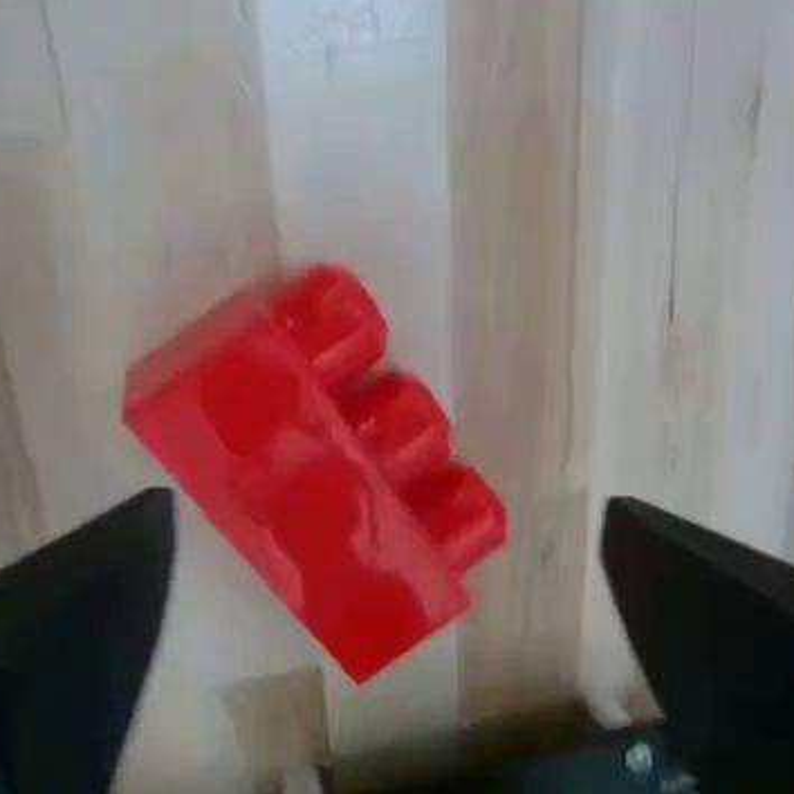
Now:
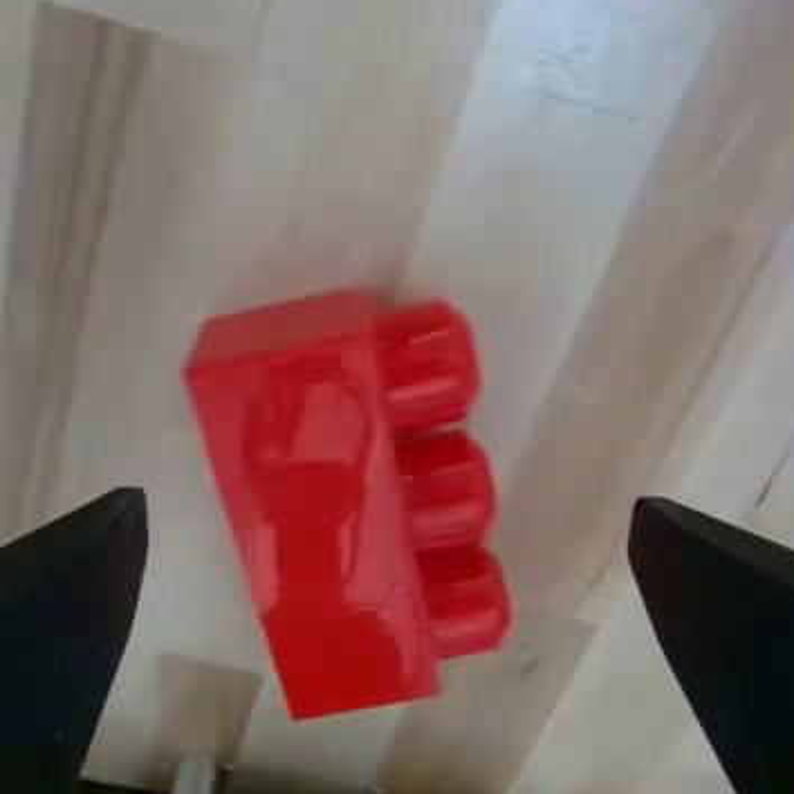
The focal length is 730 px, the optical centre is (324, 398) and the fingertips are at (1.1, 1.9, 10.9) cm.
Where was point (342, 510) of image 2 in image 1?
[318, 481]
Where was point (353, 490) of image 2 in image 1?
[319, 460]
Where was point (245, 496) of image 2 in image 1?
[230, 508]
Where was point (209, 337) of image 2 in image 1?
[135, 379]
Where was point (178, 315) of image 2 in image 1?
[102, 372]
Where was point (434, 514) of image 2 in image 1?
[397, 451]
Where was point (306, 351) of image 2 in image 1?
[221, 355]
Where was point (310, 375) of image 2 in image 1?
[235, 375]
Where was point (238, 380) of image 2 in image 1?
[174, 405]
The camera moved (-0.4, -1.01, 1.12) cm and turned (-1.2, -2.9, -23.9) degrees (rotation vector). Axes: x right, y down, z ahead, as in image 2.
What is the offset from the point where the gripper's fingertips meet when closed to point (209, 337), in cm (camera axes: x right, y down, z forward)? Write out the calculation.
Match in image 1: (135, 379)
Lens distortion: small
Corrected for the turn = (135, 379) rotated by (1.2, 2.9, 23.9) degrees = (199, 298)
Parallax in y = 298 - 337 = -39 px
Pixels from centre = 298 - 398 = -100 px
Depth = (focal length · move down - pixels from centre · move ahead) / parallax = (730 · (-1.01) - (-100) · 1.12) / (-39) = (-737.3 - (-112)) / (-39) = -625.3 / (-39) = 16.0 cm
Right of the camera = (x - centre x) · depth / focal length = (209 - 324) · 16.0 / 730 = -2.5 cm
Down from the camera = (y - centre y) · depth / focal length = (337 - 398) · 16.0 / 730 = -1.3 cm
From the fingertips = (right, down, depth) - fingertips = (-2.5, -1.3, 16.0) - (1.1, 1.9, 10.9) = (-3.6, -3.2, 5.1) cm
Is that point where the fingertips would close? no
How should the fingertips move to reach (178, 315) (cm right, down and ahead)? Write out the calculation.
Match in image 1: (102, 372)
Lens distortion: small
Corrected for the turn = (102, 372) rotated by (1.2, 2.9, 23.9) degrees = (173, 278)
Parallax in y = 278 - 315 = -37 px
Pixels from centre = 278 - 398 = -120 px
Depth = (focal length · move down - pixels from centre · move ahead) / parallax = (730 · (-1.01) - (-120) · 1.12) / (-37) = (-737.3 - (-134.4)) / (-37) = -602.9 / (-37) = 16.3 cm
Right of the camera = (x - centre x) · depth / focal length = (178 - 324) · 16.3 / 730 = -3.3 cm
Down from the camera = (y - centre y) · depth / focal length = (315 - 398) · 16.3 / 730 = -1.9 cm
From the fingertips = (right, down, depth) - fingertips = (-3.3, -1.9, 16.3) - (1.1, 1.9, 10.9) = (-4.4, -3.8, 5.4) cm
Is that point where the fingertips would close? no
